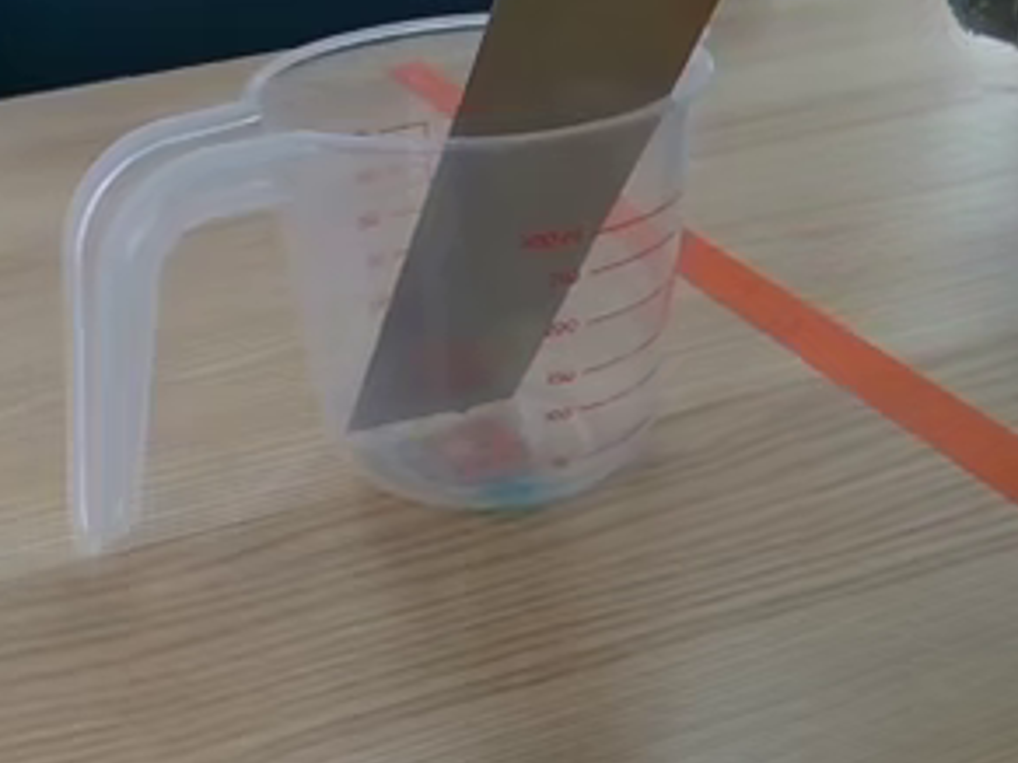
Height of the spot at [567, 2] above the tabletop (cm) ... 11.1
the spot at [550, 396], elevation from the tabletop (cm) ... 2.9
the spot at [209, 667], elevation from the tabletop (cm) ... 0.0
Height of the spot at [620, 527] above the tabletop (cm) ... 0.0
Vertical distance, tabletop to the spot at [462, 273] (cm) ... 6.0
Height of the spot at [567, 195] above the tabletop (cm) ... 7.4
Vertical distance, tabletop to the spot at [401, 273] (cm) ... 6.0
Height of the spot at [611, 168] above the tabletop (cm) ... 7.8
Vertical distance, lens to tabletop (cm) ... 16.4
